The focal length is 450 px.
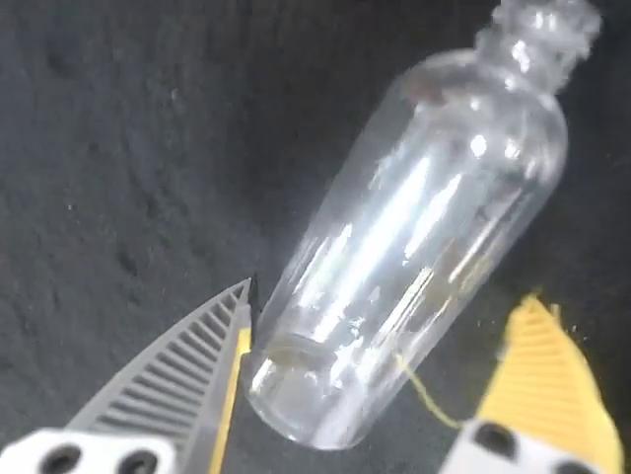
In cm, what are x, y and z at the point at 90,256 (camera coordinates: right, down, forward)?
(-7.6, 0.9, 16.0)

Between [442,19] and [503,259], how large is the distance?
6.7 cm

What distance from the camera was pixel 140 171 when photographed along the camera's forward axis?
5.77 inches

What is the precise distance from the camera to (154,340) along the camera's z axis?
165 millimetres

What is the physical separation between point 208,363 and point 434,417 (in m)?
0.09

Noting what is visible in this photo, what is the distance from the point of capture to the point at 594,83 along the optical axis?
0.11 meters

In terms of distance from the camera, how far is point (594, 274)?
12.4cm

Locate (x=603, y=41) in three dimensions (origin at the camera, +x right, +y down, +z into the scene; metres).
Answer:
(0.072, -0.046, 0.108)

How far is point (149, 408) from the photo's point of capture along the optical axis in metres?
0.09

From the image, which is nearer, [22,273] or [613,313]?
[613,313]

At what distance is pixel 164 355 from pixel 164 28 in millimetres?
93

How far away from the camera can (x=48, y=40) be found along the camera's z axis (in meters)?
0.14

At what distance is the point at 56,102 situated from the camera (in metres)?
0.14

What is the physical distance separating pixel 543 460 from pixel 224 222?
106mm

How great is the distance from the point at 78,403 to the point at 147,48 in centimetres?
14.0

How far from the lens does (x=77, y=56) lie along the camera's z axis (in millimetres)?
140

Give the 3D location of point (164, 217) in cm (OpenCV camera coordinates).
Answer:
(-4.6, -0.5, 15.0)

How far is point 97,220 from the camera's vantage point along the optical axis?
0.15 metres

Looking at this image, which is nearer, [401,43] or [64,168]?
[401,43]
